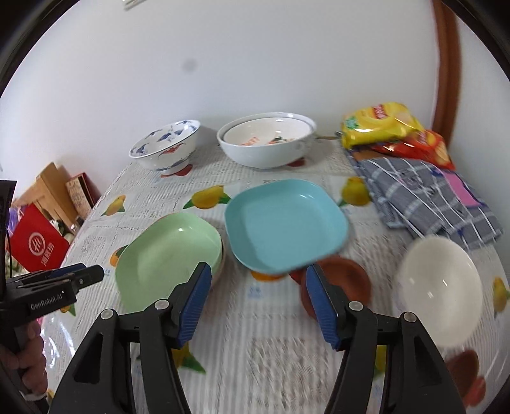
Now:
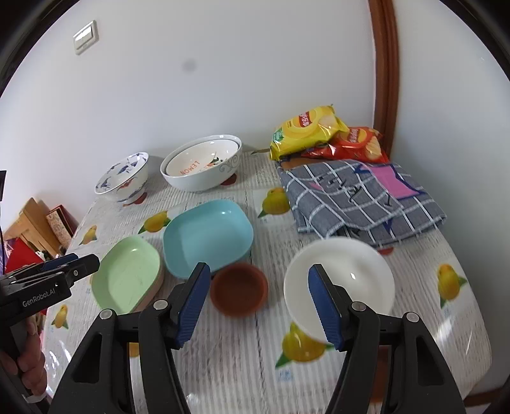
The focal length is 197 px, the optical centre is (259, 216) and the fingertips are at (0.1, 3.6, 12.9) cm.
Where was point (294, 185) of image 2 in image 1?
[383, 175]
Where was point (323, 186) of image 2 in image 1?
[406, 182]
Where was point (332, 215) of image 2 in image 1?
[431, 213]
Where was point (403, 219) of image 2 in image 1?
[471, 228]
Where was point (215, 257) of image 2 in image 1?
[295, 246]
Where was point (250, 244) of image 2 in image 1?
[344, 235]
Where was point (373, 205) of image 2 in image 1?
[449, 209]
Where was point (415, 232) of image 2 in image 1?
[480, 242]
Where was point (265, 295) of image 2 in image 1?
[370, 295]
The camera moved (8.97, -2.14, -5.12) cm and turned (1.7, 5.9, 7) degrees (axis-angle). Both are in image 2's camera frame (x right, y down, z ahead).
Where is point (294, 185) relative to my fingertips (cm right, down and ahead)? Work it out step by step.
Match in image 1: (383, 175)
Lens distortion: too large to triangulate
Depth by eye ≈ 31.0 cm
Right of the camera ≈ 5.7 cm
Down from the camera ≈ -5.1 cm
From the fingertips = (right, down, depth) - fingertips = (5.7, -5.1, 31.0) - (0.1, 3.6, 12.9) = (5.6, -8.7, 18.1) cm
Is that point where the fingertips would close? no
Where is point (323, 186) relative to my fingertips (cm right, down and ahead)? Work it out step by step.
Match in image 1: (406, 182)
Lens distortion: too large to triangulate
Depth by eye ≈ 32.2 cm
Right of the camera ≈ 11.1 cm
Down from the camera ≈ -5.3 cm
From the fingertips = (right, down, depth) - fingertips = (11.1, -5.3, 32.2) - (0.1, 3.6, 12.9) = (11.0, -8.9, 19.3) cm
Is that point where the fingertips would close? no
